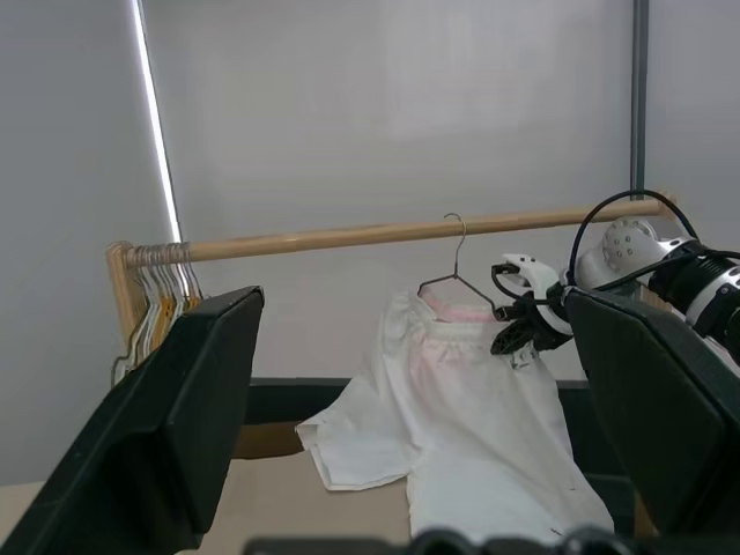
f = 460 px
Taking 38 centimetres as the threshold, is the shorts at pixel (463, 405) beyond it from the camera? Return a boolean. true
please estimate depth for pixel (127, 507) Relative to the camera, pixel (127, 507) sits at a depth of 6.1 centimetres.
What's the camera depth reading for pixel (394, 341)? The range from the camera to pixel (394, 341) is 71.9 centimetres.
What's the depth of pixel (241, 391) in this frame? The camera is separated from pixel (241, 391) by 8.7 centimetres.
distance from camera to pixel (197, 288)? The distance from the camera to pixel (197, 288) is 67.9 centimetres.
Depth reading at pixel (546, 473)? Looking through the camera, pixel (546, 473) is about 54.5 centimetres away.
